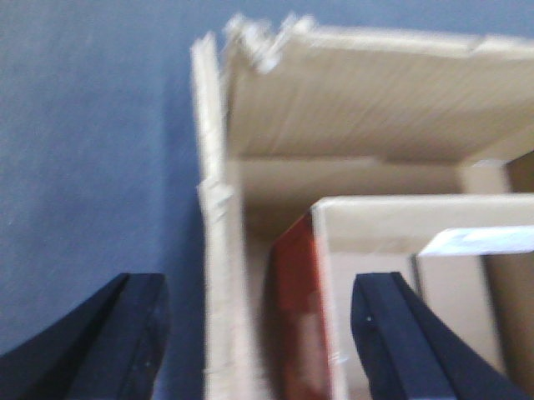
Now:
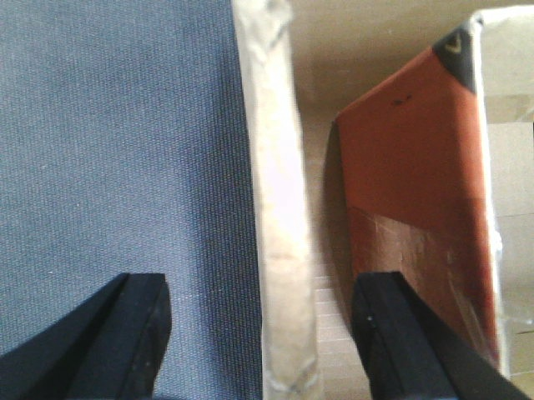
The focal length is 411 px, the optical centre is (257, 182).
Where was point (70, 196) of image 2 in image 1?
[71, 295]
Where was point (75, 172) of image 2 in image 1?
[78, 278]
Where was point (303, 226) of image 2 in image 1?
[230, 301]
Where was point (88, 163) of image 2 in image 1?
[88, 271]
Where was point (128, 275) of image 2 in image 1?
on the gripper
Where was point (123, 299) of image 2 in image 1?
on the gripper
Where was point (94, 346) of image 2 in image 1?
on the gripper
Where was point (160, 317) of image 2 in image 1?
on the gripper
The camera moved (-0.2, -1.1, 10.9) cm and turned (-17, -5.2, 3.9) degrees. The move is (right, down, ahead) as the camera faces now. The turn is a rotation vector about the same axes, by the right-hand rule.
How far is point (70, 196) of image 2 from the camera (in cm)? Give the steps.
Match in image 1: (71, 295)
Lens distortion: small
With the camera's turn undone = (71, 295) rotated by (17, 5.2, -3.9) degrees = (124, 179)
Disparity in x = 124 - 70 = 54 px
Pixels from centre = 124 - 257 = -133 px
Depth = (focal length · move right - pixels from centre · move ahead) / disparity = (411 · (-0.2) - (-133) · 10.9) / 54 = (-82.2 - (-1449.7)) / 54 = 1367.5 / 54 = 25.3 cm
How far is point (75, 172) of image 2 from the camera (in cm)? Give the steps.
Match in image 1: (78, 278)
Lens distortion: small
With the camera's turn undone = (78, 278) rotated by (17, 5.2, -3.9) degrees = (128, 163)
Disparity in x = 128 - 75 = 53 px
Pixels from centre = 128 - 257 = -129 px
Depth = (focal length · move right - pixels from centre · move ahead) / disparity = (411 · (-0.2) - (-129) · 10.9) / 53 = (-82.2 - (-1406.1)) / 53 = 1323.9 / 53 = 25.0 cm
